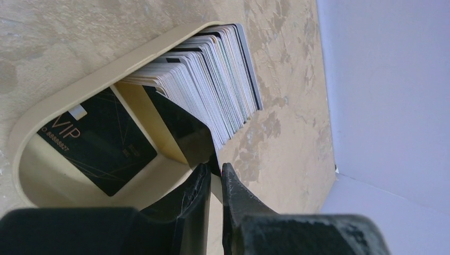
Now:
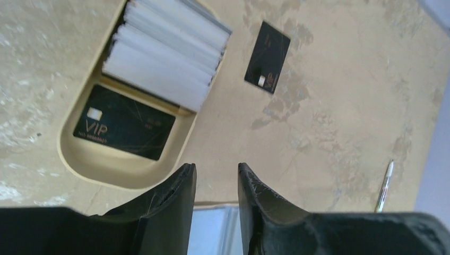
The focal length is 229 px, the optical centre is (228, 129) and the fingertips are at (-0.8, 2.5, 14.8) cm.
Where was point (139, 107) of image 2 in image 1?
[130, 127]
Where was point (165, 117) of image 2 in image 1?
[148, 150]
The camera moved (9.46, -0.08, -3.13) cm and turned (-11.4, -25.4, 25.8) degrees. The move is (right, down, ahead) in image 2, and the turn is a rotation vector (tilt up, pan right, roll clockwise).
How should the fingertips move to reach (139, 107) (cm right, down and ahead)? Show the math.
Match in image 1: (130, 127)
Lens distortion: small
With the camera's turn undone = (130, 127) rotated by (11.4, 25.4, -25.8) degrees = (232, 102)
Shift in x = 232 - 139 = 93 px
Pixels from centre = 232 - 228 = 4 px
Depth = (focal length × move right - pixels from centre × move ahead) / shift = (229 × 9.46 - 4 × (-3.13)) / 93 = (2166.34 - (-12.52)) / 93 = 2178.86 / 93 = 23.4 cm
Right of the camera = (x - centre x) × depth / focal length = (139 - 228) × 23.4 / 229 = -9.1 cm
Down from the camera = (y - centre y) × depth / focal length = (107 - 129) × 23.4 / 229 = -2.2 cm
Offset = (right, down, depth) - fingertips = (-9.1, -2.2, 23.4) - (-0.8, 2.5, 14.8) = (-8.3, -4.7, 8.6) cm
Would closing now pinch that exact spot? no
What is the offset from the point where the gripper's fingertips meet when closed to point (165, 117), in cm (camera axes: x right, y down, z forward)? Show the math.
Match in image 1: (148, 150)
Lens distortion: small
With the camera's turn undone = (148, 150) rotated by (11.4, 25.4, -25.8) degrees = (256, 114)
Shift in x = 256 - 165 = 91 px
Pixels from centre = 256 - 228 = 28 px
Depth = (focal length × move right - pixels from centre × move ahead) / shift = (229 × 9.46 - 28 × (-3.13)) / 91 = (2166.34 - (-87.64)) / 91 = 2253.98 / 91 = 24.8 cm
Right of the camera = (x - centre x) × depth / focal length = (165 - 228) × 24.8 / 229 = -6.8 cm
Down from the camera = (y - centre y) × depth / focal length = (117 - 129) × 24.8 / 229 = -1.3 cm
Offset = (right, down, depth) - fingertips = (-6.8, -1.3, 24.8) - (-0.8, 2.5, 14.8) = (-6.0, -3.8, 10.0) cm
Would closing now pinch that exact spot? no
